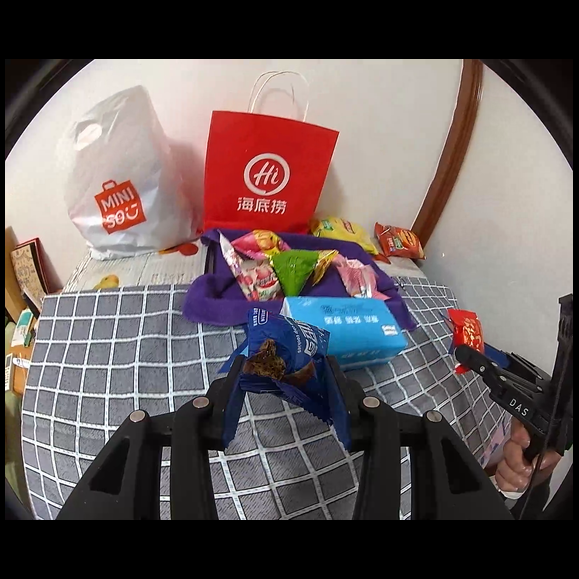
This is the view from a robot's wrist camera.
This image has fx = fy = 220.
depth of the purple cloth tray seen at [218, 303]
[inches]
10.3 inches
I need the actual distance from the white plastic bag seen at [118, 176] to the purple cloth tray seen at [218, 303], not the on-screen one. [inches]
10.7 inches
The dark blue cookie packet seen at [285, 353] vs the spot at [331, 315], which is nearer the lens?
The dark blue cookie packet seen at [285, 353]
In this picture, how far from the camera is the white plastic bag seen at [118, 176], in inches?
8.7 inches
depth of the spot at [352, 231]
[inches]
20.5 inches
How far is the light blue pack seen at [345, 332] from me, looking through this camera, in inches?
9.5 inches
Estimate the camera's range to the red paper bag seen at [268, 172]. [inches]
13.5 inches
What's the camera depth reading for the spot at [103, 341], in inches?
8.4 inches
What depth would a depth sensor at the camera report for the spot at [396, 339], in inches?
10.0 inches
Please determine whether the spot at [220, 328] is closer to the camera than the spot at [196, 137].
Yep
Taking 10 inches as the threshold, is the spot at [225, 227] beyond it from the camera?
Yep
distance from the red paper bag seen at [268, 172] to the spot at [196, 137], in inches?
7.6 inches
